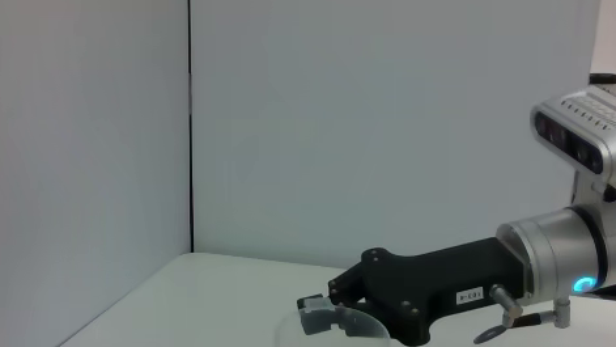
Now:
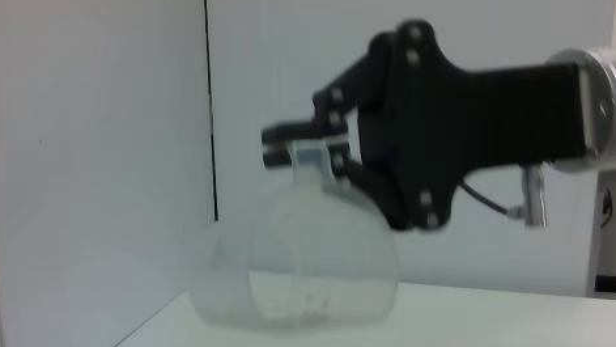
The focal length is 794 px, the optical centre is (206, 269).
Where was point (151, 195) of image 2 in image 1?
[129, 176]
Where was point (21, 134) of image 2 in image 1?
[0, 102]
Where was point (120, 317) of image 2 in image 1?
[93, 299]
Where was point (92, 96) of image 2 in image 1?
[74, 69]
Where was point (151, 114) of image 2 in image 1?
[133, 93]
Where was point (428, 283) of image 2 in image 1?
hidden
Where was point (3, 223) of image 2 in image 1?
out of view
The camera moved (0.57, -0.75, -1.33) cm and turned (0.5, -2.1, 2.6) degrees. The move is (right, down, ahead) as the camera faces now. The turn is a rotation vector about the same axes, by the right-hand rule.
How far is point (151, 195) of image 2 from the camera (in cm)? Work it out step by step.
In image 1: (129, 176)
Lens distortion: small
Corrected for the turn = (129, 176) rotated by (-0.5, 2.1, -2.6) degrees = (154, 186)
Parallax in y = 186 - 195 = -9 px, too small to triangulate
Depth by eye ≈ 79.0 cm
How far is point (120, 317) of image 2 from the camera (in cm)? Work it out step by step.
In image 1: (93, 299)
Lens distortion: small
Corrected for the turn = (93, 299) rotated by (-0.5, 2.1, -2.6) degrees = (124, 310)
Parallax in y = 310 - 317 = -7 px, too small to triangulate
Depth by eye ≈ 75.3 cm
